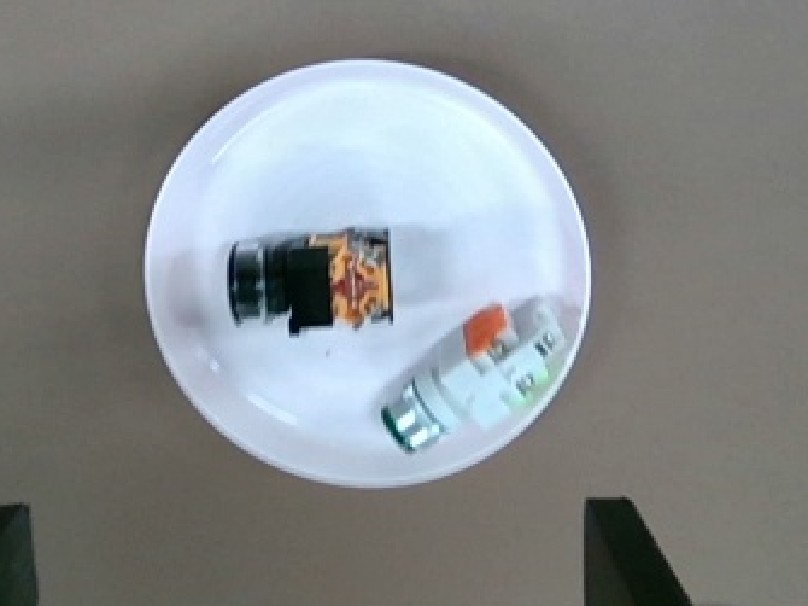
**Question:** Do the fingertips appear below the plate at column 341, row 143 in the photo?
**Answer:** Yes.

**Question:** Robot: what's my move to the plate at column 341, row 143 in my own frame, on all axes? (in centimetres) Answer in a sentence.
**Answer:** The gripper-frame move from the fingertips to the plate is 0.1 cm right, 4.7 cm up and 23.2 cm forward.

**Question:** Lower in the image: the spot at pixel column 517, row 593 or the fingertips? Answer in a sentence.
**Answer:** The spot at pixel column 517, row 593 is lower in the image.

